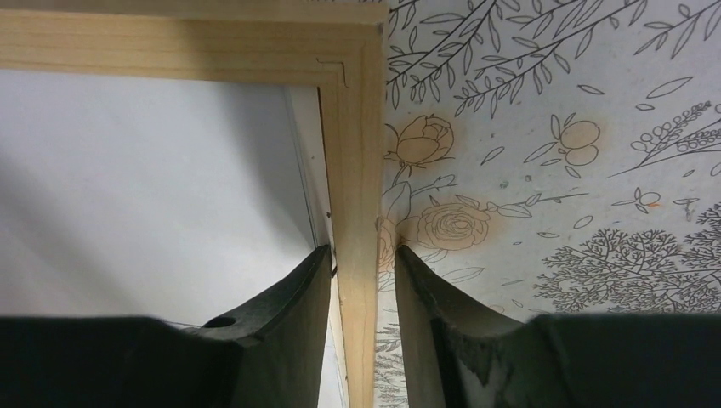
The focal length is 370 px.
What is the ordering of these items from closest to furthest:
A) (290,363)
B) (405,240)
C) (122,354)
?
(122,354) < (290,363) < (405,240)

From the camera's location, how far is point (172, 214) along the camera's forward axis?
5.97 inches

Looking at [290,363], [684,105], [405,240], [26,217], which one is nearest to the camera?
[290,363]

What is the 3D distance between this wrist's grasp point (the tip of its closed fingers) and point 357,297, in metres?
0.034

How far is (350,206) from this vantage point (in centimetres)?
13.0

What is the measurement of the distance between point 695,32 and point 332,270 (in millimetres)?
137

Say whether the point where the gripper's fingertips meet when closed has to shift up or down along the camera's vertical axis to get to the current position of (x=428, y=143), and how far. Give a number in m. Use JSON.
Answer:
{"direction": "up", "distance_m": 0.038}

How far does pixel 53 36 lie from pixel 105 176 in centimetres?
5.9

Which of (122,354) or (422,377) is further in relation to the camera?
(422,377)

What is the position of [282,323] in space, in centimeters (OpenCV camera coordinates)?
(-1.6, 2.3, 7.3)

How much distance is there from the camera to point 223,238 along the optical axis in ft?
0.522

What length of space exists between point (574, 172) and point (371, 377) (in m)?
0.188

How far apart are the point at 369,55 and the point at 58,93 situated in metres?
0.103

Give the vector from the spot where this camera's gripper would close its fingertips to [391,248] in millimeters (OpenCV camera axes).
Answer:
(12, -2, 3)

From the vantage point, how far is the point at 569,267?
146 millimetres

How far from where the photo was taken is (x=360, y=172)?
119mm

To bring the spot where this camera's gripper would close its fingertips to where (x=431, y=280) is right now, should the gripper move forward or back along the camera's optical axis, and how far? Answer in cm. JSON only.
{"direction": "back", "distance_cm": 4.7}

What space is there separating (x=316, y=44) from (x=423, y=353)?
0.075m

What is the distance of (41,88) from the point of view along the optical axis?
116 millimetres

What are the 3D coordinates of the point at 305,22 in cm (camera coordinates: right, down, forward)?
(-1.4, -4.4, 8.6)

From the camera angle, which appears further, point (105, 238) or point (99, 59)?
point (105, 238)

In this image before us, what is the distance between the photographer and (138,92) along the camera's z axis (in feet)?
0.369

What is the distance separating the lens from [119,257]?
18.2 cm

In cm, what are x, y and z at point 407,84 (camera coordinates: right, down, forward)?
(1.2, -3.4, 10.1)

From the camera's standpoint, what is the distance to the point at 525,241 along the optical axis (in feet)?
0.454

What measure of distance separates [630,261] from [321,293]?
117 millimetres

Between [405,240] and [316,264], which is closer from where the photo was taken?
[316,264]
